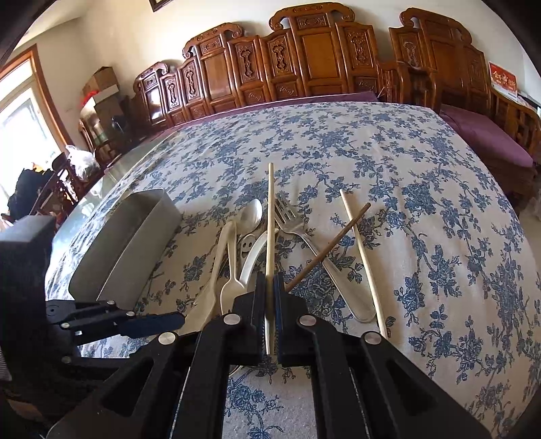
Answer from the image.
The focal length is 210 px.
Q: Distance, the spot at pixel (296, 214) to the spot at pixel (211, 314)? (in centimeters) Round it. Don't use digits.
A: fifteen centimetres
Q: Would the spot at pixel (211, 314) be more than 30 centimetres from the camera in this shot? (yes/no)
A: no
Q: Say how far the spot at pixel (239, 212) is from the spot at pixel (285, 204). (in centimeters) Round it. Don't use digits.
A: six centimetres
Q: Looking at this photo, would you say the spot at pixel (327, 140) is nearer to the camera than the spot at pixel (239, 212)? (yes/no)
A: no
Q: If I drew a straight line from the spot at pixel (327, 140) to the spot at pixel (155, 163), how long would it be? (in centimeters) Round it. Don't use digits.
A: forty-nine centimetres
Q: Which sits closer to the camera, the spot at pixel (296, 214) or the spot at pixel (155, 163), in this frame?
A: the spot at pixel (296, 214)
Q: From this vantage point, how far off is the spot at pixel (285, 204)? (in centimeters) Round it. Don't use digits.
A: twenty-seven centimetres
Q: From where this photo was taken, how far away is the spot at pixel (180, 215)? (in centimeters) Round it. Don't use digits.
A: thirty centimetres
